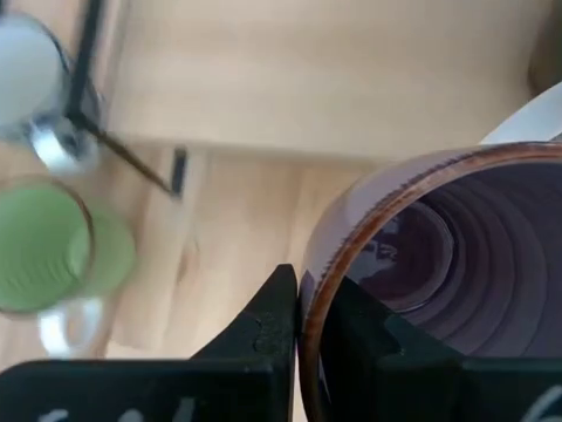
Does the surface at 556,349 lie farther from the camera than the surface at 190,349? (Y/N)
N
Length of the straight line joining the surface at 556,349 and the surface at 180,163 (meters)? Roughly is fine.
0.30 metres
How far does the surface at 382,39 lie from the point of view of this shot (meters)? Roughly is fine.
0.21 metres
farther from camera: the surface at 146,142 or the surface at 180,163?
the surface at 180,163
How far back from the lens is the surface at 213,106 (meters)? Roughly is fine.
0.20 metres
